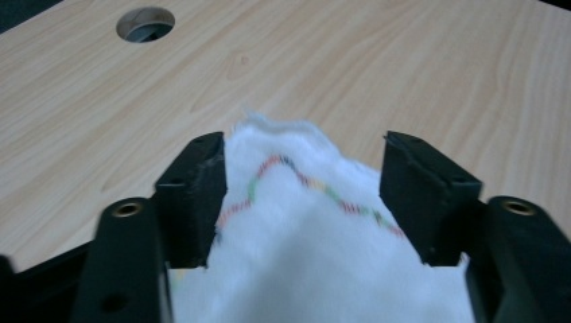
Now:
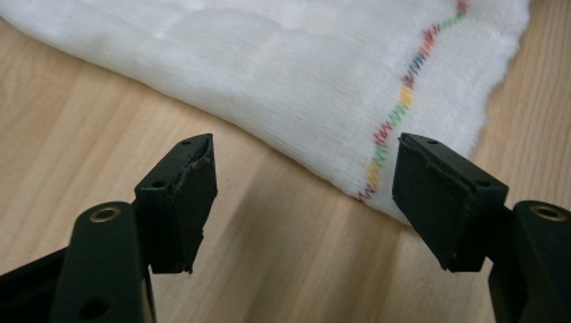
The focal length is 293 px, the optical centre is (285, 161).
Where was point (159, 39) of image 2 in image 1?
out of view
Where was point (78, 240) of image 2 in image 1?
on the gripper
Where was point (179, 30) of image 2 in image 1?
out of view
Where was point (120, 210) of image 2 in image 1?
on the gripper
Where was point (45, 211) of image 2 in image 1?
out of view
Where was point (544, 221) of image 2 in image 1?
on the gripper
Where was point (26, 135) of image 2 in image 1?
out of view
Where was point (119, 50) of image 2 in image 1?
out of view
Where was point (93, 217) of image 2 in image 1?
on the gripper
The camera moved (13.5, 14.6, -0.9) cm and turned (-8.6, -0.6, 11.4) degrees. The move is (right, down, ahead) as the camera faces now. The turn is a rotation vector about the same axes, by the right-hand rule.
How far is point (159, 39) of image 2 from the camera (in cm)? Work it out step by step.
Match in image 1: out of view, so can't triangulate
Depth ≈ 14.8 cm
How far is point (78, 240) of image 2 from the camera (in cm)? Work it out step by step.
Match in image 1: it moves with the camera, so can't triangulate
Depth ≈ 5.9 cm
